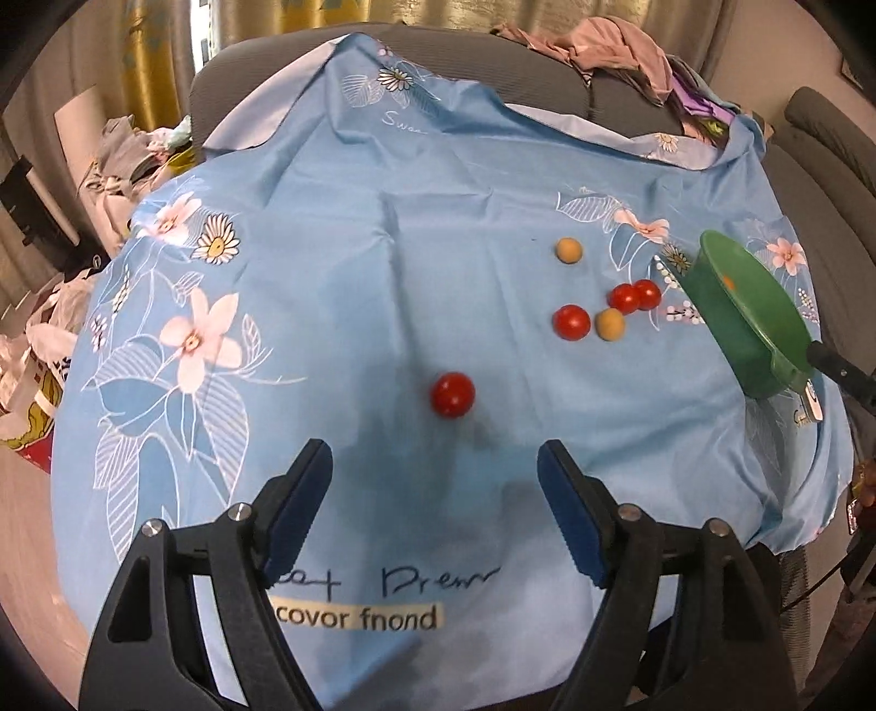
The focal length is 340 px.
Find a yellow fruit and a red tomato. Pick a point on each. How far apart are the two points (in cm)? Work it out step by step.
Yellow fruit: pixel (609, 322), depth ≈ 24.8 cm
Red tomato: pixel (570, 322), depth ≈ 24.3 cm
Offset in the image plane ≈ 3.9 cm
Depth offset = 24.8 - 24.3 = 0.5 cm
Total distance = √(offset in the image plane² + depth offset²) = √(3.9² + 0.5²) = 3.9 cm
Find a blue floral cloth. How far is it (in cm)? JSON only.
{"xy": [296, 287], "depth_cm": 24.4}
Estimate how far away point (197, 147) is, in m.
0.39
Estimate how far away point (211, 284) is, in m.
0.23
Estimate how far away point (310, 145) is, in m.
0.38
